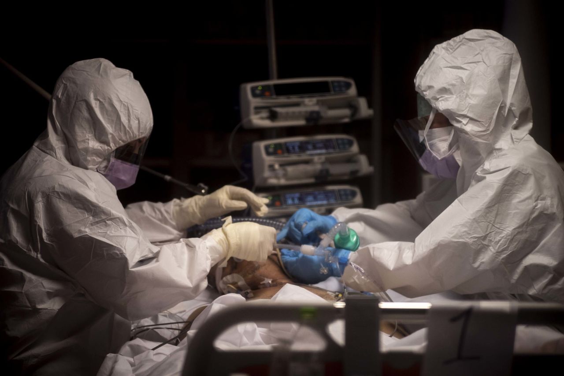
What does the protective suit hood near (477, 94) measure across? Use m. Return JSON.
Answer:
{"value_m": 0.27}
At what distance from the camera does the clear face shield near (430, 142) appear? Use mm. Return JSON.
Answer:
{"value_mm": 1755}
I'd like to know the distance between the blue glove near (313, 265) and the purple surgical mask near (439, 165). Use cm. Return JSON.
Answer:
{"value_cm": 39}
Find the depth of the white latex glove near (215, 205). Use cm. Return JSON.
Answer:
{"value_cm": 203}
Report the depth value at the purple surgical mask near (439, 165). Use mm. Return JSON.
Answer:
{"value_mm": 1803}
